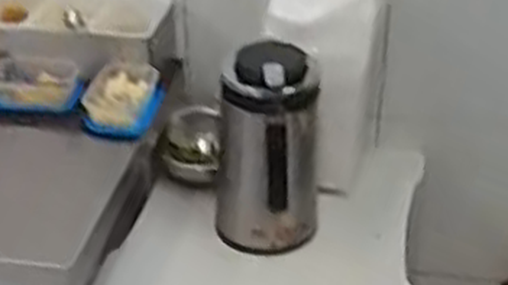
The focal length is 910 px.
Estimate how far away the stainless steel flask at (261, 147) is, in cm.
120.8
